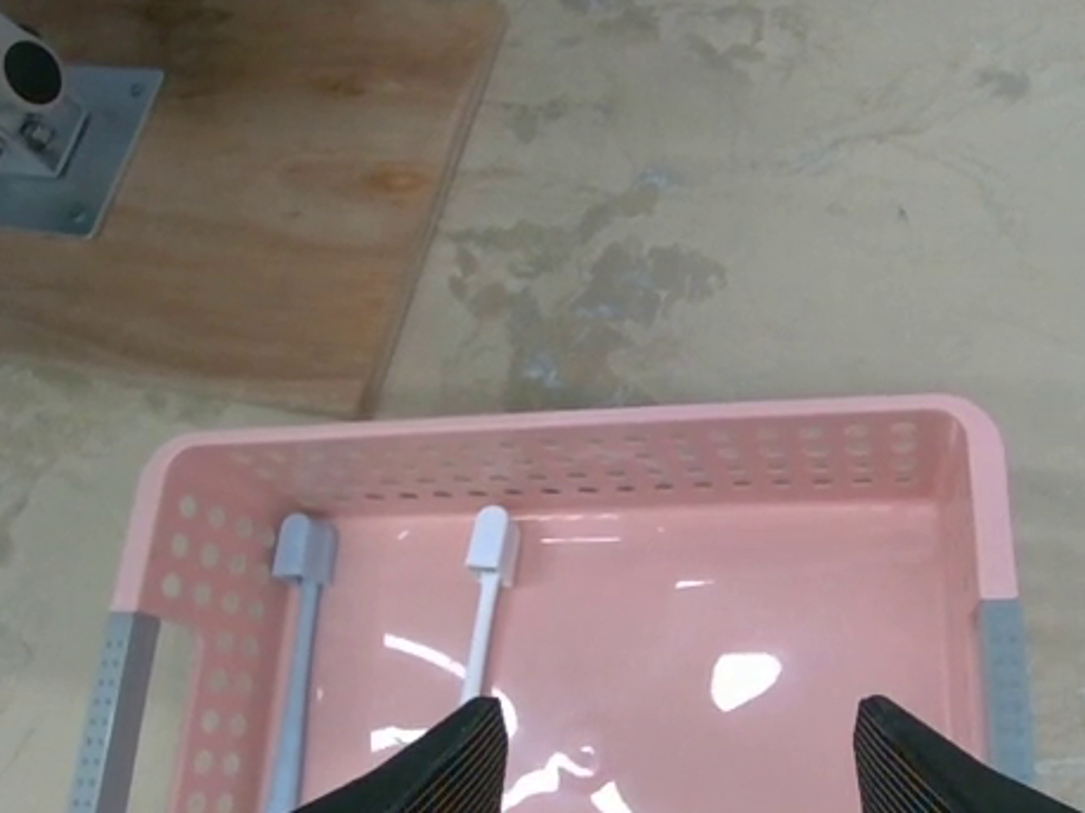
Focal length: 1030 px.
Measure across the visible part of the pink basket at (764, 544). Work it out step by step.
Physical span ≈ 29.5 cm
Edges: (93, 704), (1024, 704)
Span in pixels = 1024 - 93 = 931 px
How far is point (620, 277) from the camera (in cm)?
45.1
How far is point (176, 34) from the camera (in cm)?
53.8
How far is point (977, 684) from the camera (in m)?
0.310
